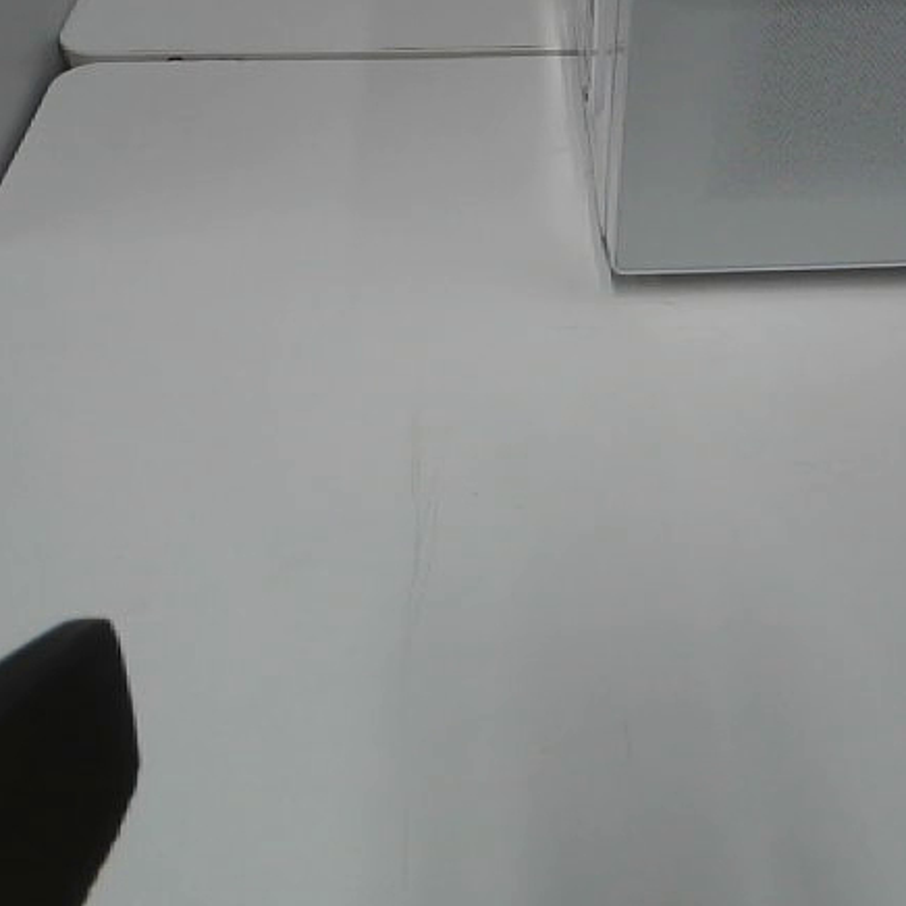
Check the distance from my fingertips to the microwave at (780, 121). Use inches.
16.6 inches
